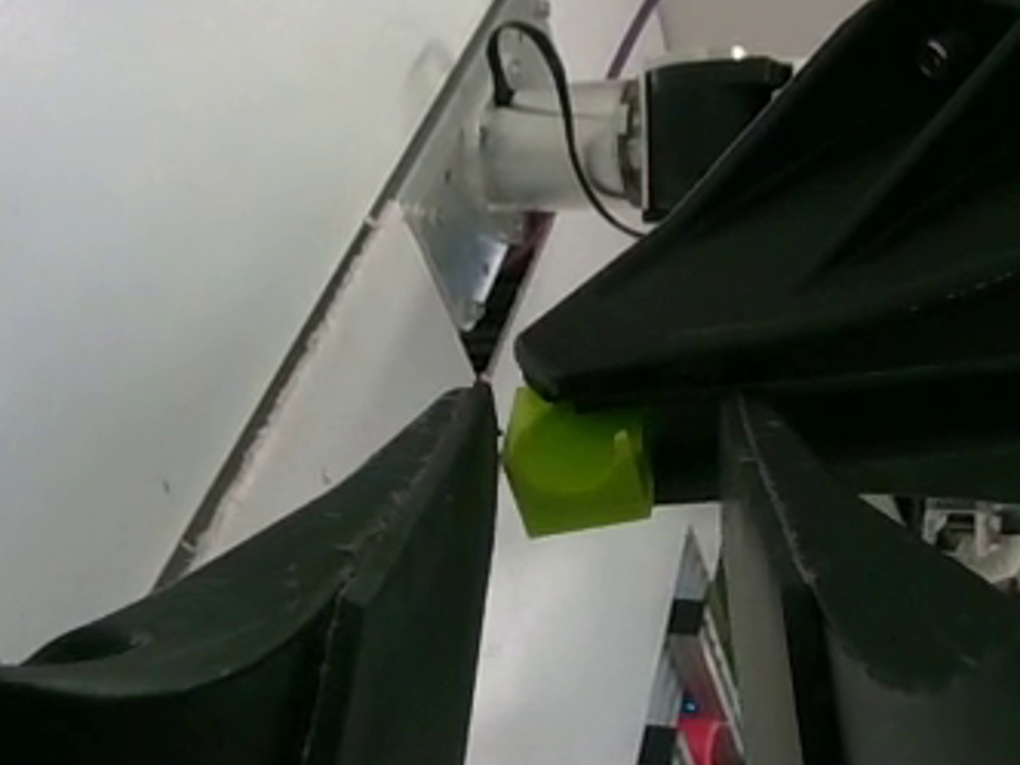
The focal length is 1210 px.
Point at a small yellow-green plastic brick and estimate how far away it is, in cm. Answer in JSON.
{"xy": [579, 471], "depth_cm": 14.5}
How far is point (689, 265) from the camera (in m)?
0.16
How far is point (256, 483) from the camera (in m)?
0.43
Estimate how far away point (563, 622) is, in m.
0.72
